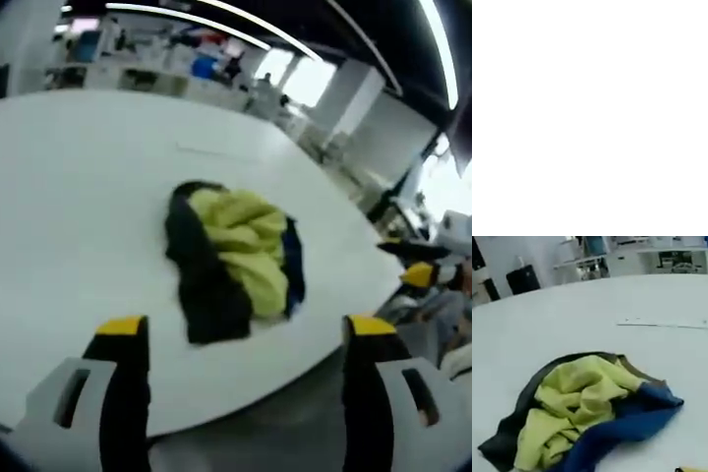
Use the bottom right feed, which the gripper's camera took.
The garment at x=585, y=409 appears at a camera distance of 28.9 centimeters.
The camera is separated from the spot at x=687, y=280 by 85.4 centimeters.
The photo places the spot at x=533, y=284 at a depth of 279.1 centimeters.
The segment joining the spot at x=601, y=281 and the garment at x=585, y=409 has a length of 94.6 centimeters.
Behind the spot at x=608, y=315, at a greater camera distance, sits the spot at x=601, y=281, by 42.2 centimeters.
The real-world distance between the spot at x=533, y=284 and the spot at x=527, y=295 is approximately 161.0 centimeters.
